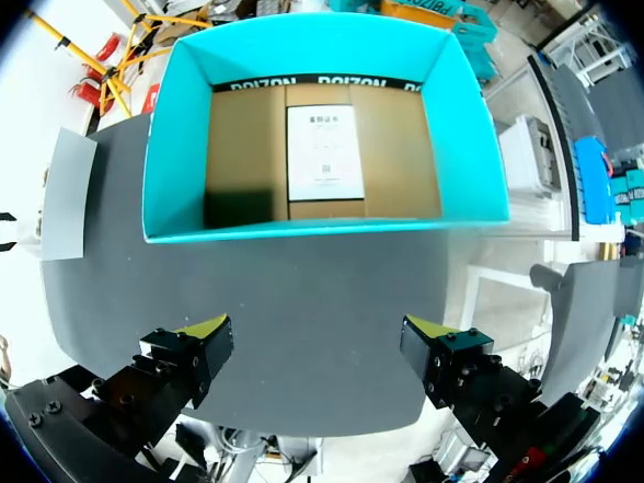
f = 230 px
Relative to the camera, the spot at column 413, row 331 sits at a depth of 3.9 inches.
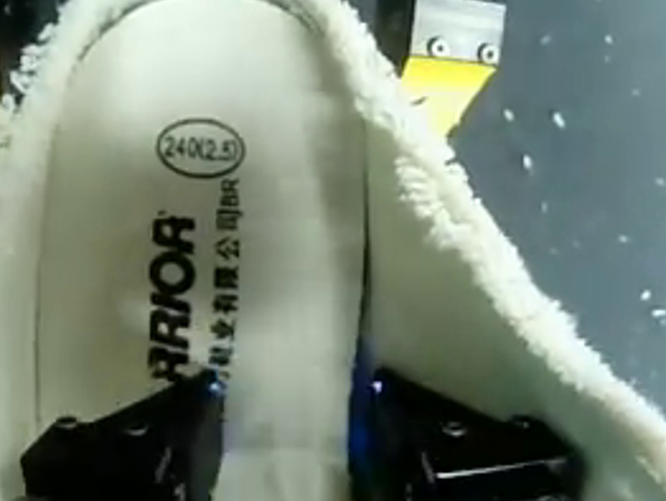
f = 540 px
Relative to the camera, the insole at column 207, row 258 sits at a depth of 4.1 inches.
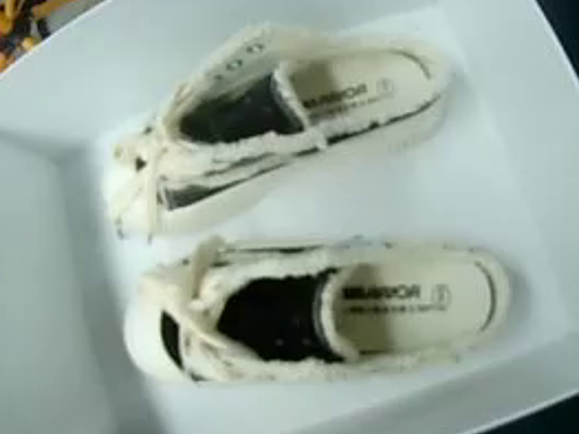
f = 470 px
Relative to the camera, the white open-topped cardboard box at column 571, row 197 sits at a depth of 9.0 inches.
